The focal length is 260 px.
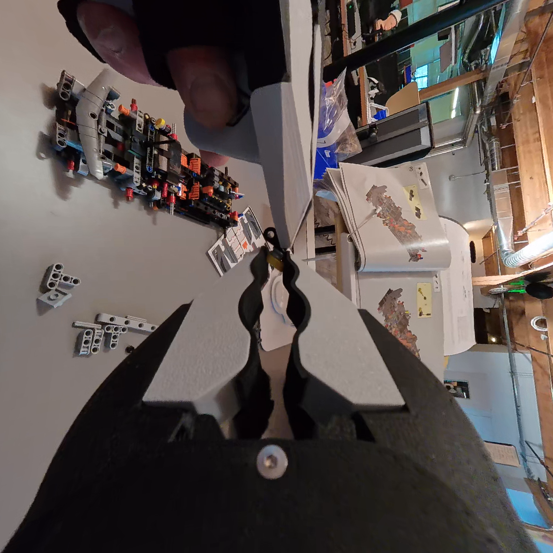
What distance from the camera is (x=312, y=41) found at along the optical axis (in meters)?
0.112

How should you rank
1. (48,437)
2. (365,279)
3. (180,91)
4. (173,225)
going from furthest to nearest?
1. (365,279)
2. (173,225)
3. (48,437)
4. (180,91)

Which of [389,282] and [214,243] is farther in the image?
[389,282]

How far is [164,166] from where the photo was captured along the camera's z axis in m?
0.294

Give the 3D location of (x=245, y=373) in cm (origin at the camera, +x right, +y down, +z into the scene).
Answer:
(-0.8, 2.6, 7.0)

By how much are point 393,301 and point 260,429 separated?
341 mm

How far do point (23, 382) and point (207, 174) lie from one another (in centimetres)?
28.4

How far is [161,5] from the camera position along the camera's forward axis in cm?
8.9

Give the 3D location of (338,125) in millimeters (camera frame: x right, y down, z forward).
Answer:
(131, -317, 559)

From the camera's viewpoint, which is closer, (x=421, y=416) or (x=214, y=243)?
(x=421, y=416)

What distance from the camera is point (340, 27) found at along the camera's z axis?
2070 mm

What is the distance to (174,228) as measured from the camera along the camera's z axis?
13.80 inches

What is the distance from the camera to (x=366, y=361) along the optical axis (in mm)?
74

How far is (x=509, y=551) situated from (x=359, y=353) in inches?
1.69

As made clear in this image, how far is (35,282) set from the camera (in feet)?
0.719

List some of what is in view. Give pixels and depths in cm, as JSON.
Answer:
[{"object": "yellow bush", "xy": [275, 259], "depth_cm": 13.2}]

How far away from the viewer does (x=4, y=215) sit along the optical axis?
0.207 metres

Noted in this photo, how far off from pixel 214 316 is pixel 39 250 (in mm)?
228
